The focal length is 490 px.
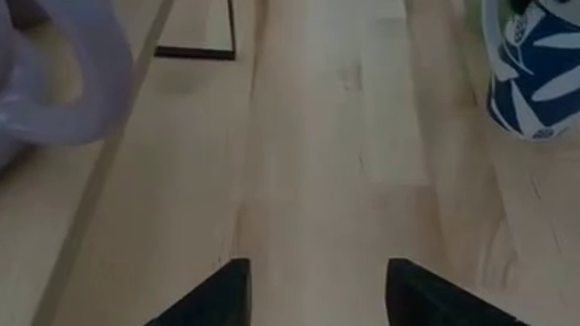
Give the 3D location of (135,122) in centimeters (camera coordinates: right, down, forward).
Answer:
(-12.0, -3.2, 38.5)

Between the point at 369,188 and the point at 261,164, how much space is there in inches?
3.14

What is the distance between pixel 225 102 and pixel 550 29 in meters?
0.233

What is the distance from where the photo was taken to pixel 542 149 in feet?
1.231

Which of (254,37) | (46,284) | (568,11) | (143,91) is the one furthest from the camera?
(254,37)

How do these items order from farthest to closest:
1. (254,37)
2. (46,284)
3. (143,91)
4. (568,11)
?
(254,37)
(143,91)
(568,11)
(46,284)

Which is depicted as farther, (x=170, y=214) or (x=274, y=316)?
(x=170, y=214)

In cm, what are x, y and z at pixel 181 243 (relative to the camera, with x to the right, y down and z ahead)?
(-7.1, 5.3, 31.8)

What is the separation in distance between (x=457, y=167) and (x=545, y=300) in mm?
110

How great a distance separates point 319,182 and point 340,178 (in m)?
0.016

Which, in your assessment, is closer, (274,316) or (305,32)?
(274,316)

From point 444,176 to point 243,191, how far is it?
5.70 inches

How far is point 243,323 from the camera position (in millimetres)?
89

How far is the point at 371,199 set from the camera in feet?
1.127

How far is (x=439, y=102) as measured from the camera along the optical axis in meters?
0.404

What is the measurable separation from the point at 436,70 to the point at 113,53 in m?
0.346

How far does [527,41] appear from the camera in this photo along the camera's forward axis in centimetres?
32.3

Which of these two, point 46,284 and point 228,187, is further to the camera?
point 228,187

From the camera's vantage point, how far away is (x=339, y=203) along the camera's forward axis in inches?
13.40

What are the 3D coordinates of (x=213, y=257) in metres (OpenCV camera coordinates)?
(-0.049, 0.061, 0.313)

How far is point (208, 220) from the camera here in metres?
0.330

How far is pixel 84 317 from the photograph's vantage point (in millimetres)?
285

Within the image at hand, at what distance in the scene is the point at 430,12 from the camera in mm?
476
